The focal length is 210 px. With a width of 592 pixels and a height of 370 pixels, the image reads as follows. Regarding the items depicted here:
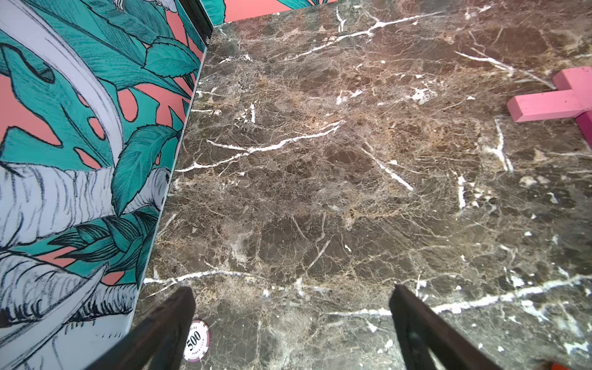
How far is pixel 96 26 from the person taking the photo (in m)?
0.289

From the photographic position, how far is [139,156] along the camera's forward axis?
347 mm

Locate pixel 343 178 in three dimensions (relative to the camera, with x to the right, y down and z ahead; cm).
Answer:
(7.3, -0.2, 28.9)

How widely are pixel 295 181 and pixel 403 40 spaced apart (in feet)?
0.968

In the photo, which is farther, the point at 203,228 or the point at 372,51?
the point at 372,51

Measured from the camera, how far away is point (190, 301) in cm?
9.5

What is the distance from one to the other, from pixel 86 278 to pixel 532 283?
514 millimetres

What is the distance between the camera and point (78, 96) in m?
0.264

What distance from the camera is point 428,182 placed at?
0.865ft

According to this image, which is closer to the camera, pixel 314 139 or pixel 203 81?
pixel 314 139

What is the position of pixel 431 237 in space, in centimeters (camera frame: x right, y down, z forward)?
(16.4, 6.4, 24.1)

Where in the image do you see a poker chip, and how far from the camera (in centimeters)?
[196, 339], 25.3 centimeters

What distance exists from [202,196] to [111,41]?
0.831 feet

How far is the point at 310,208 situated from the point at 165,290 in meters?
0.225

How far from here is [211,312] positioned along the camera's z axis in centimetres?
26.2

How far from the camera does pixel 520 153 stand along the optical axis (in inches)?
9.97

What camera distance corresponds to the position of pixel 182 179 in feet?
1.133
